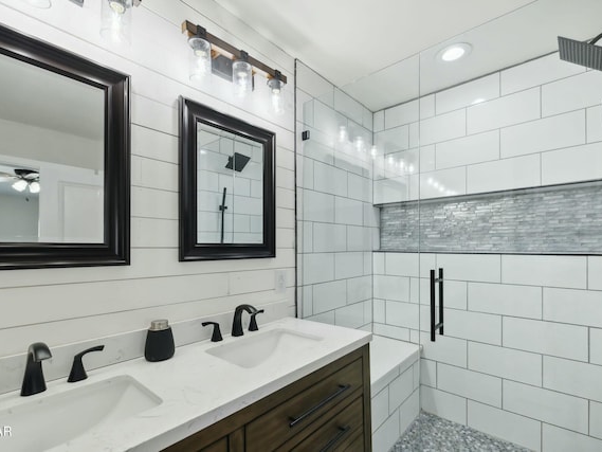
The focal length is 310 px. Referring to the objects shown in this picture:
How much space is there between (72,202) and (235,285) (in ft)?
2.58

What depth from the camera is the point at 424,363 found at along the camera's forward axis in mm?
2203

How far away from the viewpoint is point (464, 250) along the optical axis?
2.03 metres

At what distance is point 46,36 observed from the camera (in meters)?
1.03

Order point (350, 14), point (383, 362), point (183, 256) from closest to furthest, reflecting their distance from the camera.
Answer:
point (183, 256)
point (350, 14)
point (383, 362)

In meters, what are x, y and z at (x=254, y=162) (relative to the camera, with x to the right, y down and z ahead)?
(-0.25, -0.35, 1.72)

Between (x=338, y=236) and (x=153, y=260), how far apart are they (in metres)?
1.29

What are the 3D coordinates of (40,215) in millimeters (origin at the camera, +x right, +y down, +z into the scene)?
(-829, -34, 1007)

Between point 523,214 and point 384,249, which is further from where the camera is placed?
point 384,249

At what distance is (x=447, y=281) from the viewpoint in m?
2.08

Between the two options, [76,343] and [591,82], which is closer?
[76,343]

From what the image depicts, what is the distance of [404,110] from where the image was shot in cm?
229

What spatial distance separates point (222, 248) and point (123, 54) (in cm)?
88

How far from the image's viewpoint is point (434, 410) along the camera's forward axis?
216 centimetres

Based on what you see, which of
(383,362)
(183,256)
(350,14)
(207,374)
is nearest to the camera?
(207,374)

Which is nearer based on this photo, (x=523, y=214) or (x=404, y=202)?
(x=523, y=214)

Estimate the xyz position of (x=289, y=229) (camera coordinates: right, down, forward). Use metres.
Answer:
(-0.07, 0.02, 1.94)

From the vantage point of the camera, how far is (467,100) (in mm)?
2049

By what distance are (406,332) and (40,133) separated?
91.0 inches

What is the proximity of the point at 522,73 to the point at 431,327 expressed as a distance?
1.66 meters

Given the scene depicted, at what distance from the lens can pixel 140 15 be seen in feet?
4.19

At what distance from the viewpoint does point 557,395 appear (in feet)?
5.70

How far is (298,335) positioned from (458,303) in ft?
3.86
